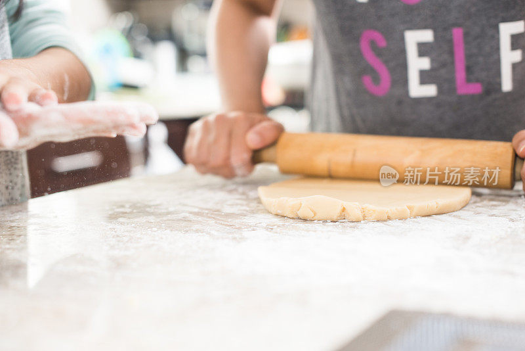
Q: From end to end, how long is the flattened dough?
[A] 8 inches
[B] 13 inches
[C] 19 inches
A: A
